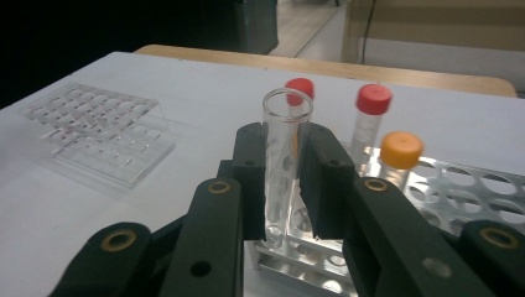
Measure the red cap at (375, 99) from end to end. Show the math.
Real size ≈ 2.0 cm
Opposite edges: (357, 99), (390, 99)
Size in pixels = 390 - 357 = 33 px
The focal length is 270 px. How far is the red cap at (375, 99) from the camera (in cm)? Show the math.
Distance from the camera = focal length * real size / size in pixels = 270 * 2.0 / 33 = 16.4 cm
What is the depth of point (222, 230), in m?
0.058
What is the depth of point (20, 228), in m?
0.282
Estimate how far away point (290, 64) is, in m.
0.561
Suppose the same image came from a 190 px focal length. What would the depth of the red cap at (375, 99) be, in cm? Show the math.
Distance from the camera = focal length * real size / size in pixels = 190 * 2.0 / 33 = 11.5 cm
